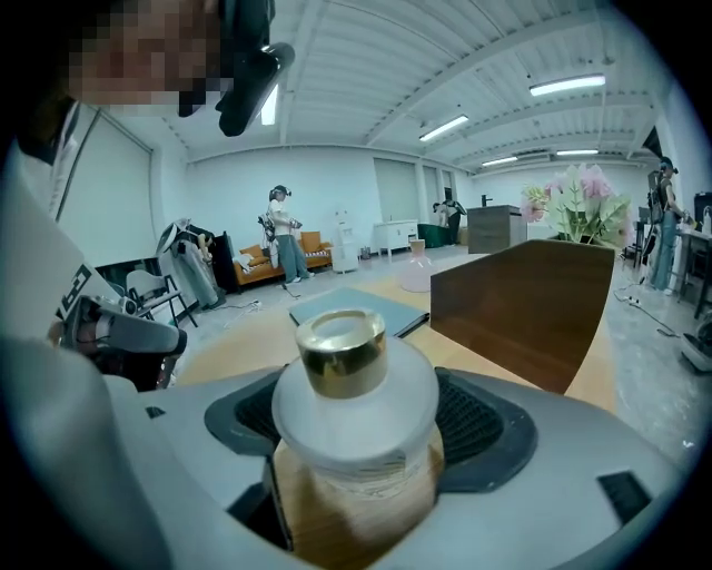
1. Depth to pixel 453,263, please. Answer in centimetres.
53.4 centimetres
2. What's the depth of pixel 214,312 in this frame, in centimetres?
179.7 centimetres
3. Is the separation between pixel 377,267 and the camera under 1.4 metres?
No
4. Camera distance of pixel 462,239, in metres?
4.370 metres
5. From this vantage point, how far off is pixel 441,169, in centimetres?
484.9 centimetres
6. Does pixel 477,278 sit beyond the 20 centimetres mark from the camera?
No
